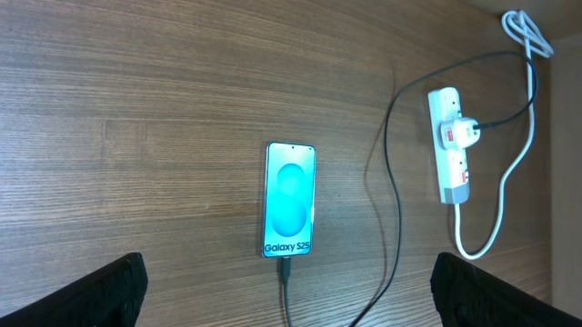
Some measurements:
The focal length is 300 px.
How far does the hand need to go straight ahead to be even with the phone at (289, 167)? Roughly is fine. Don't use digits. Answer: two hundred seventy-one millimetres
Hey, is the hand aimed at the phone at (289, 167) to within about 43 millimetres? (yes/no) Answer: no
